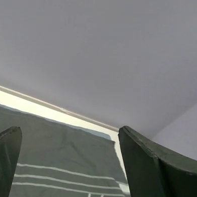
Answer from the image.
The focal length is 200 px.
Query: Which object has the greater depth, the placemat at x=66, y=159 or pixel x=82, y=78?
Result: pixel x=82, y=78
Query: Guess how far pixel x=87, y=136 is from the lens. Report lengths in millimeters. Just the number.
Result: 758
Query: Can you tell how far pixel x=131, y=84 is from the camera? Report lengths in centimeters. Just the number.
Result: 81.0
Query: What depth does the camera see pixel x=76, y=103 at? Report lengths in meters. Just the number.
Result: 0.805
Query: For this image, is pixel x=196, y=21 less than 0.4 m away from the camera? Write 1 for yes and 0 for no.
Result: 0
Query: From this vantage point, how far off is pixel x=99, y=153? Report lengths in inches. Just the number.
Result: 28.9
